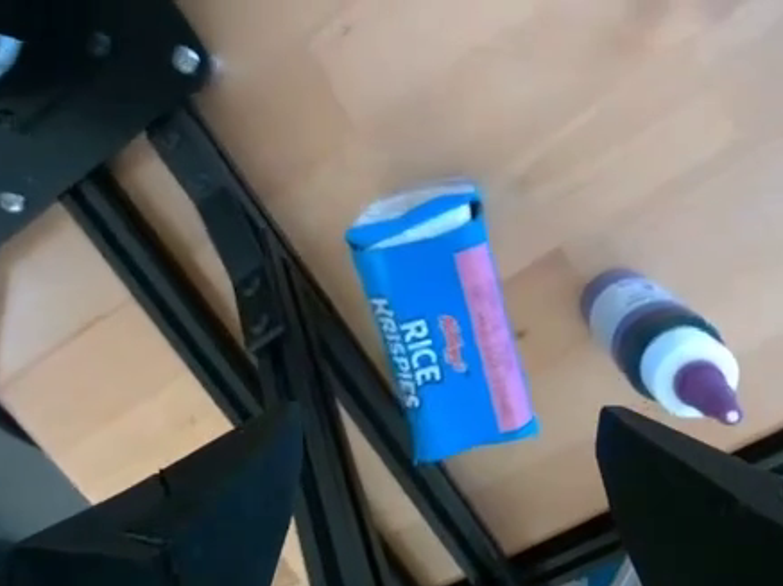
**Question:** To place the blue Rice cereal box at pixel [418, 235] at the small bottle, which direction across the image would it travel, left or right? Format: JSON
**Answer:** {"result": "right"}

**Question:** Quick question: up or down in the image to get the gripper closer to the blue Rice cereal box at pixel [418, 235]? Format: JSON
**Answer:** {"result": "up"}

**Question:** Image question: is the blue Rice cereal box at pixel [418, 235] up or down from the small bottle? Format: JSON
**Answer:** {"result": "up"}

